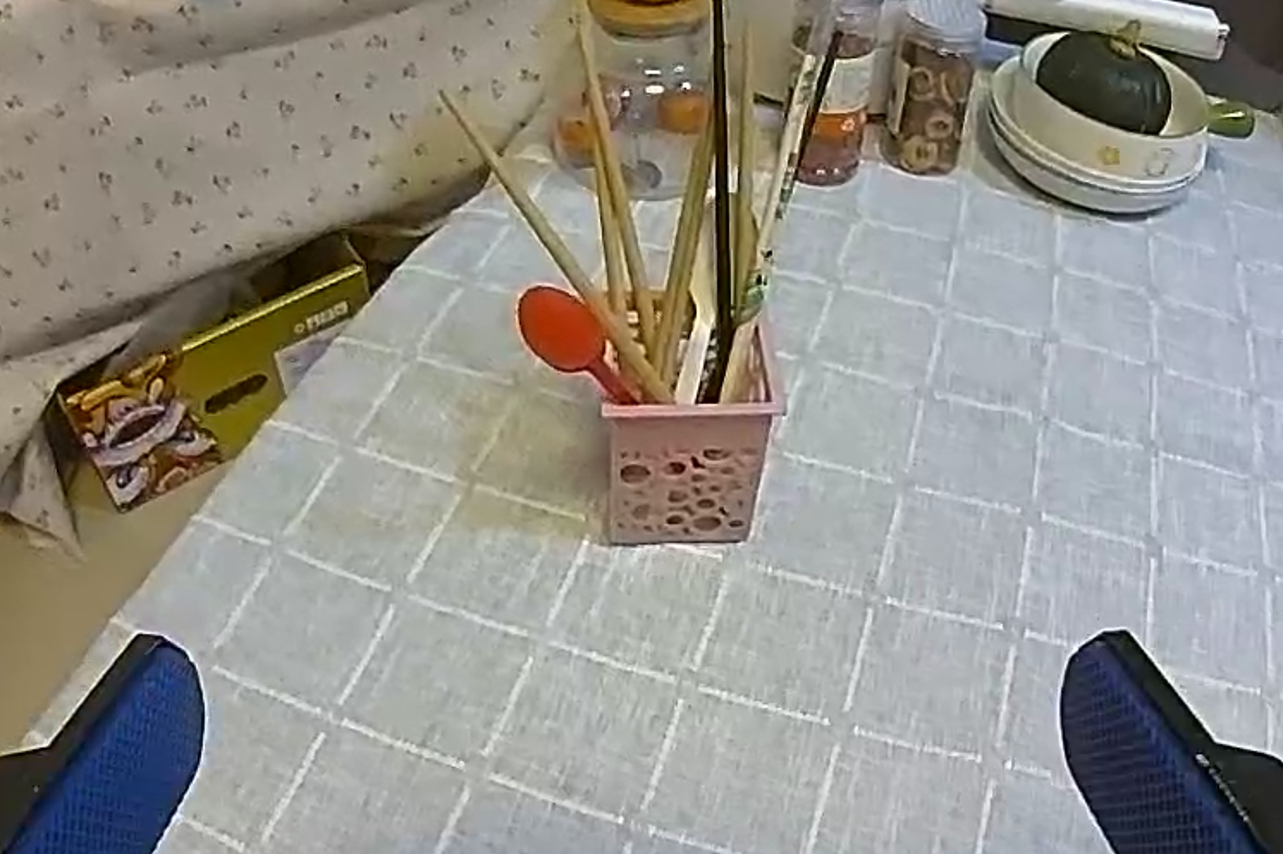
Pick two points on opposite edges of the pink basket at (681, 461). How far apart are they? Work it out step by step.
Actual span: about 7.1 cm
Edge pixels: (607, 439), (770, 432)
Span in the image = sqrt((770 - 607)^2 + (439 - 432)^2) = 163 px
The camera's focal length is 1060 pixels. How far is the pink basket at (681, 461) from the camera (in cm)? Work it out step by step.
Depth = focal length * actual span / span in the image = 1060 * 7.1 / 163 = 46.2 cm
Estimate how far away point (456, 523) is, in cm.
51.8
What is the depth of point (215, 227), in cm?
79.0
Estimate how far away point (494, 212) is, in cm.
70.4
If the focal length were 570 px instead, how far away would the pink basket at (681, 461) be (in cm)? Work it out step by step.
Depth = focal length * actual span / span in the image = 570 * 7.1 / 163 = 24.8 cm
